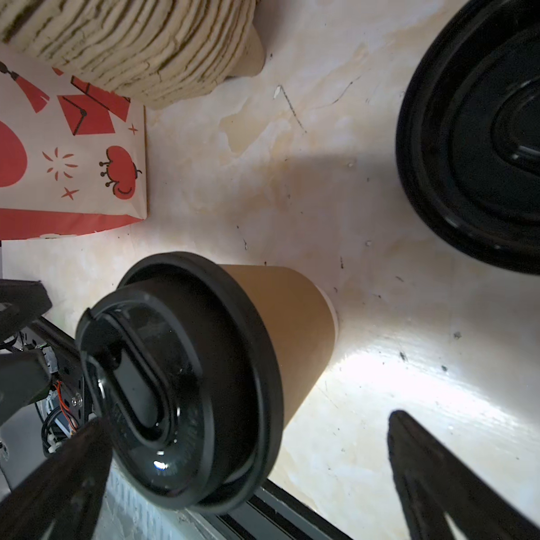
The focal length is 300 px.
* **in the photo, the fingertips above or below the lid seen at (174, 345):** Below.
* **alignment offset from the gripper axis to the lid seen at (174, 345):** Left: 2.5 cm, up: 2.2 cm.
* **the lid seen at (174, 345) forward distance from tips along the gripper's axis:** 1.2 cm.
